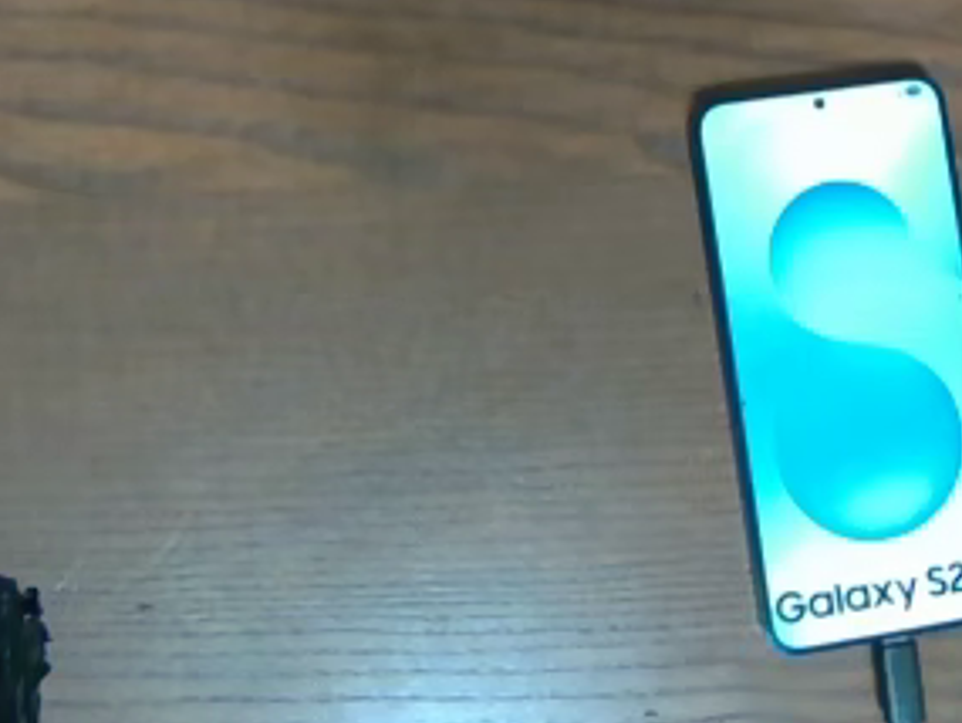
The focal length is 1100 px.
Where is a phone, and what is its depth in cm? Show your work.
Position in the image: (818, 150)
Edges: (810, 75), (895, 633)
Size in the image = sqrt((895 - 810)**2 + (633 - 75)**2) = 564 px
Physical size ~ 16.1 cm
Distance = focal length * physical size / size in the image = 1100 * 16.1 / 564 = 31.4 cm
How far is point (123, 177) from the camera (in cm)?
30.0
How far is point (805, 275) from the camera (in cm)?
31.0
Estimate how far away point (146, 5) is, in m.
0.30
